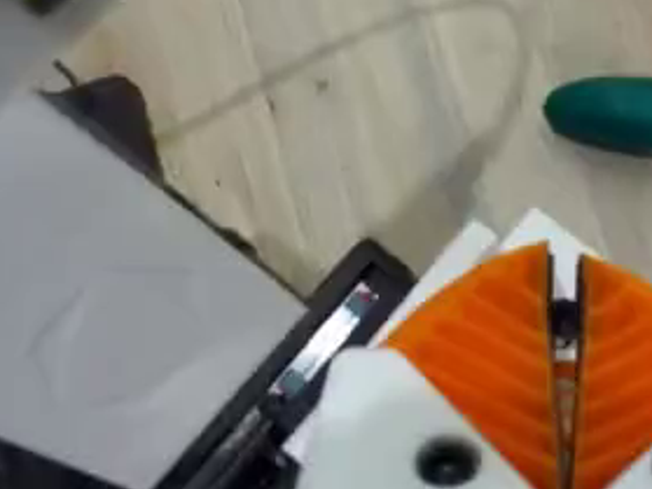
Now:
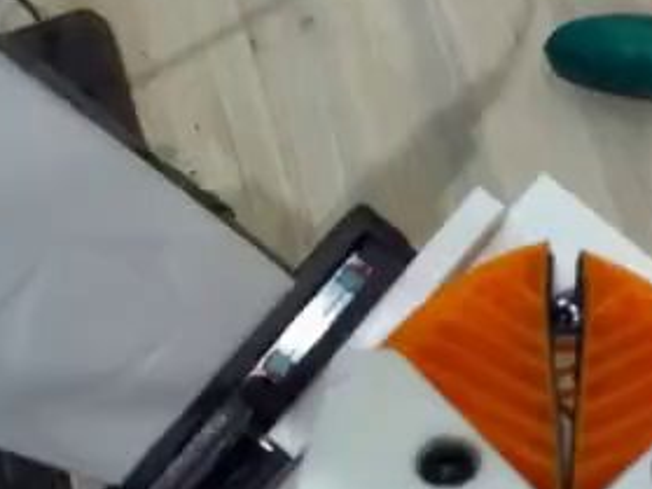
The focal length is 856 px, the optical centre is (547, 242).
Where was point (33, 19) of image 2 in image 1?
[71, 85]
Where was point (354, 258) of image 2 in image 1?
[361, 286]
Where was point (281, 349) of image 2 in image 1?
[295, 369]
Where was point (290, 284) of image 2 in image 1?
[303, 311]
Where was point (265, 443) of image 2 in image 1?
[280, 458]
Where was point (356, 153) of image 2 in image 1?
[365, 205]
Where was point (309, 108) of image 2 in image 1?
[323, 165]
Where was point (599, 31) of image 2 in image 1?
[592, 92]
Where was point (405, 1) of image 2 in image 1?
[413, 65]
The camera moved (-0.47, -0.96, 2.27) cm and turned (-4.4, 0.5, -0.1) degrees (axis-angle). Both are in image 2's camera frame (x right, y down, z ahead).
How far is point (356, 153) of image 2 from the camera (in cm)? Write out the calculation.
In image 1: (365, 205)
Lens distortion: small
Without the rotation = (365, 205) rotated by (4.4, -0.5, 0.1) degrees = (356, 138)
Disparity in y = 138 - 153 = -15 px
Pixels from centre = 138 - 242 = -104 px
Depth = (focal length · move down - pixels from centre · move ahead) / disparity = (856 · (-0.96) - (-104) · 2.27) / (-15) = (-821.76 - (-236.08)) / (-15) = -585.68 / (-15) = 39.0 cm
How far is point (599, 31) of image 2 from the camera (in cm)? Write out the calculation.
In image 1: (592, 92)
Lens distortion: small
Without the rotation = (592, 92) rotated by (4.4, -0.5, 0.1) degrees = (586, 23)
Disparity in x = 586 - 599 = -13 px
Pixels from centre = 586 - 547 = 39 px
Depth = (focal length · move right - pixels from centre · move ahead) / disparity = (856 · (-0.47) - 39 · 2.27) / (-13) = (-402.32 - 88.53) / (-13) = -490.85 / (-13) = 37.8 cm
